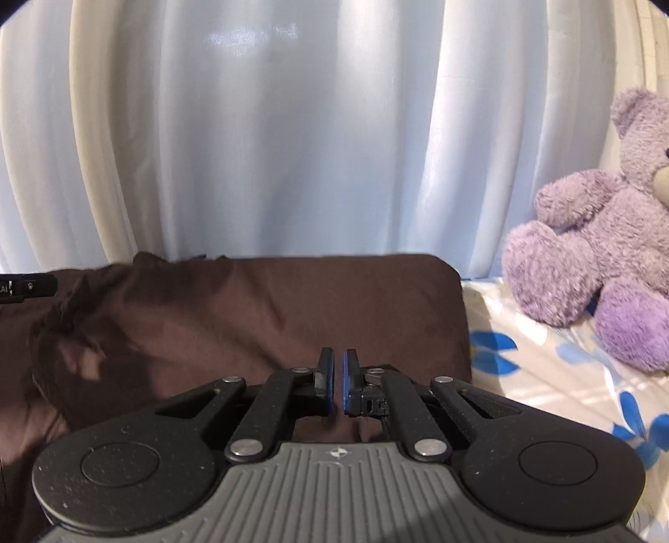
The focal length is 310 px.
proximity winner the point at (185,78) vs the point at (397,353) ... the point at (397,353)
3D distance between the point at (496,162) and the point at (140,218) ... 52.3 cm
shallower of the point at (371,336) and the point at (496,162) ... the point at (371,336)
